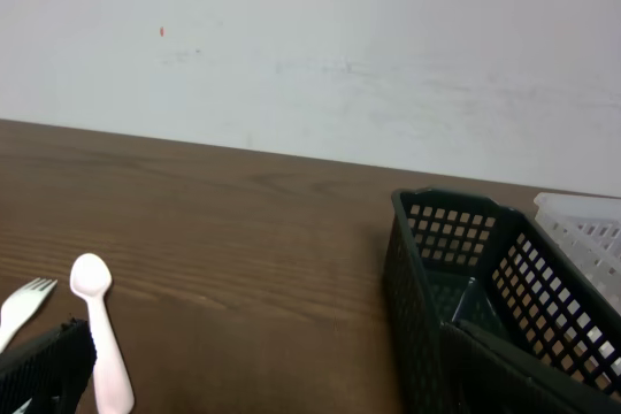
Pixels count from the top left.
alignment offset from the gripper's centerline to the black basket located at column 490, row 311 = 21.5 centimetres to the right, 16.8 centimetres down.
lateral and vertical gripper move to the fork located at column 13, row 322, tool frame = 19.0 centimetres to the left, 13.1 centimetres down.
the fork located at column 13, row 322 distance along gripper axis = 14.4 centimetres.
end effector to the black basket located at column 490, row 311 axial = 20.0 centimetres.
